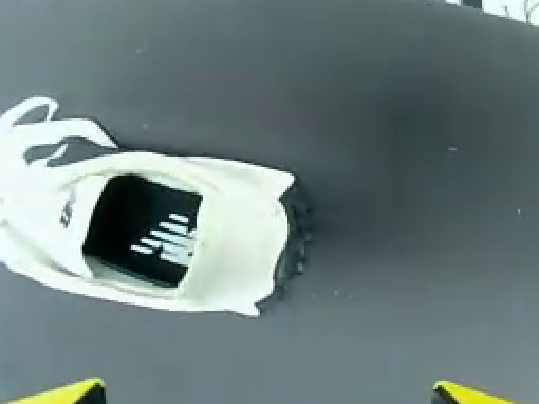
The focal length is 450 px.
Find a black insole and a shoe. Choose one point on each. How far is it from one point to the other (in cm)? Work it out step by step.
Black insole: at (142, 223), depth ≈ 24.8 cm
Shoe: at (64, 180), depth ≈ 20.9 cm
Difference in the image plane ≈ 3.8 cm
Depth difference = 24.8 - 20.9 = 3.9 cm
Distance = √(difference in the image plane² + depth difference²) = √(3.8² + 3.9²) = 5.4 cm
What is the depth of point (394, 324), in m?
0.270
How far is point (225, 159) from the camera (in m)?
0.287
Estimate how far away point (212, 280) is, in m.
0.185
